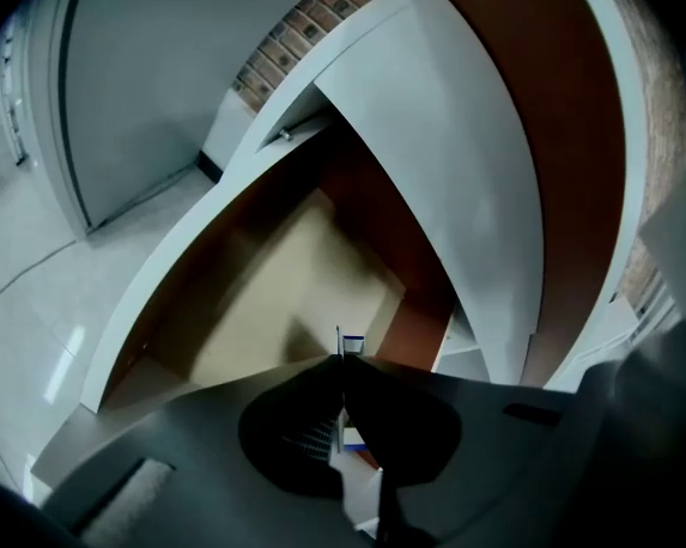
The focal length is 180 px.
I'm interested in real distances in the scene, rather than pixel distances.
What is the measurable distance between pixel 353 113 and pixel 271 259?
162 millimetres

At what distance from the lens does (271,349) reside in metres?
0.187

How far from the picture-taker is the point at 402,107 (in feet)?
0.235

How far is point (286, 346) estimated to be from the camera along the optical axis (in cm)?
19.9

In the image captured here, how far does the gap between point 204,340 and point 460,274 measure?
0.815ft

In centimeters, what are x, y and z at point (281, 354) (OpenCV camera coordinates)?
(-7.0, 9.4, 19.4)

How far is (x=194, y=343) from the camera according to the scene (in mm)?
142

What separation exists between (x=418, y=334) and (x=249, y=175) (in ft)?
0.956

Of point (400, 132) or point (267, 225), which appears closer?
point (400, 132)

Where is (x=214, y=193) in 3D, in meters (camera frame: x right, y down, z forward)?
(-0.071, -0.045, 0.083)

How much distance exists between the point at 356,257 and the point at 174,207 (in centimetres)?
72.1

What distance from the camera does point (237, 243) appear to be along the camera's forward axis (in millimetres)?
174

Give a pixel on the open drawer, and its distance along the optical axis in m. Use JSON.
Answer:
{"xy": [266, 311], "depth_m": 0.189}

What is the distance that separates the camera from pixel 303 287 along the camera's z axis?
217 mm

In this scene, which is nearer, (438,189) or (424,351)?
(438,189)

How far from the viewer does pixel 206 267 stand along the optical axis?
15.4 centimetres

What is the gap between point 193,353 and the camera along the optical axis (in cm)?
14.0

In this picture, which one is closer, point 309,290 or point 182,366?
point 182,366
